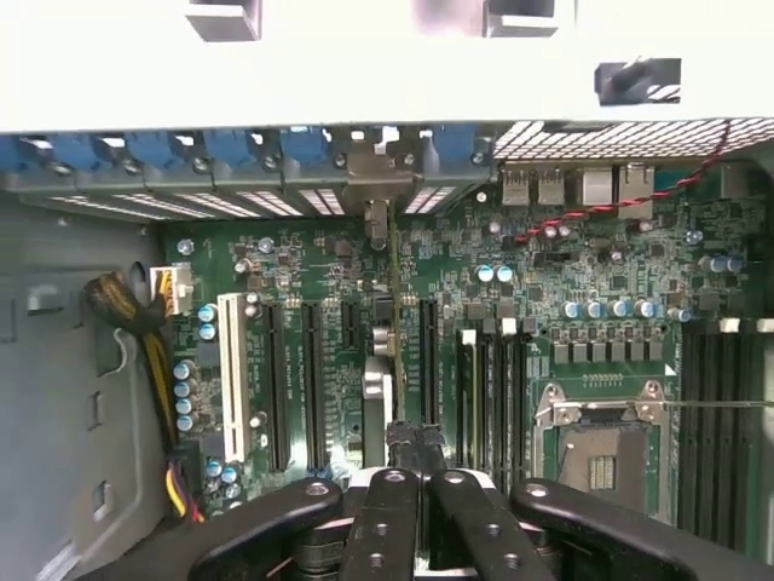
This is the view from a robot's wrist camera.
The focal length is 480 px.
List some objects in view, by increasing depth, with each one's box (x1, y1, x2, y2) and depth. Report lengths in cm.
blue plastic clip: [47, 133, 112, 172], 12.7 cm
blue plastic clip: [125, 131, 185, 169], 12.8 cm
blue plastic clip: [203, 130, 258, 167], 12.8 cm
blue plastic clip: [279, 127, 328, 165], 12.9 cm
blue plastic clip: [432, 123, 478, 162], 13.1 cm
white PCI slot: [216, 293, 250, 462], 23.9 cm
blue silver capacitor: [197, 304, 218, 323], 24.3 cm
black PCIe slot: [264, 304, 290, 472], 24.4 cm
blue silver capacitor: [198, 323, 216, 341], 24.4 cm
blue silver capacitor: [175, 398, 194, 415], 24.5 cm
blue silver capacitor: [177, 415, 194, 432], 24.5 cm
blue silver capacitor: [206, 460, 223, 478], 24.8 cm
blue silver capacitor: [584, 301, 603, 320], 24.8 cm
black PCIe slot: [418, 299, 440, 425], 24.9 cm
blue silver capacitor: [607, 300, 630, 318], 24.9 cm
black PCIe slot: [301, 303, 328, 471], 24.9 cm
blue silver capacitor: [561, 301, 582, 320], 25.0 cm
blue silver capacitor: [220, 466, 238, 484], 25.0 cm
green motherboard: [164, 174, 764, 524], 25.4 cm

